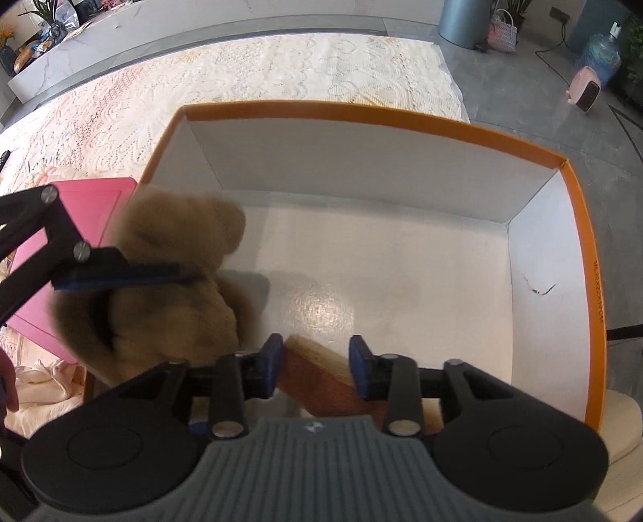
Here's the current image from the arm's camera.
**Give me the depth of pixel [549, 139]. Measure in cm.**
84.1 centimeters

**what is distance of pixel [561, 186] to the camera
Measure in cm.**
16.4 centimeters

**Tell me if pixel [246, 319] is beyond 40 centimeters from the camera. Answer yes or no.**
no

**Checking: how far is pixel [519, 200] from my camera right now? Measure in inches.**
8.4 inches

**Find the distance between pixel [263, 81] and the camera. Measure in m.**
0.340 meters

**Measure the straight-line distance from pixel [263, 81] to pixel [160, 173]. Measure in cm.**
26.0 centimeters

